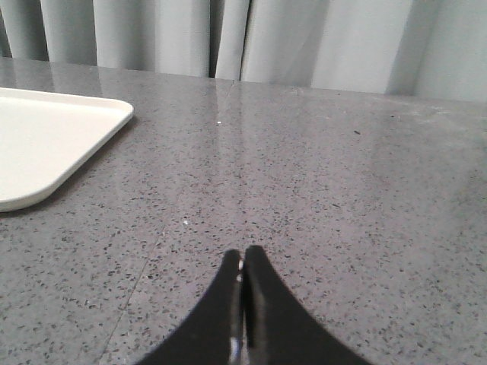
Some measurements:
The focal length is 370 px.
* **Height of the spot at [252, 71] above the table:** 0.6in
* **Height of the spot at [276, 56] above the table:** 1.6in
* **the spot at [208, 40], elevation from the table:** 2.1in
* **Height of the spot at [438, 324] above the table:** 0.0in
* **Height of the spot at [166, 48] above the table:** 1.4in
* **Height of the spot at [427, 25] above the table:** 4.0in
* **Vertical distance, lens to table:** 6.1in
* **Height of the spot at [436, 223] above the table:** 0.0in
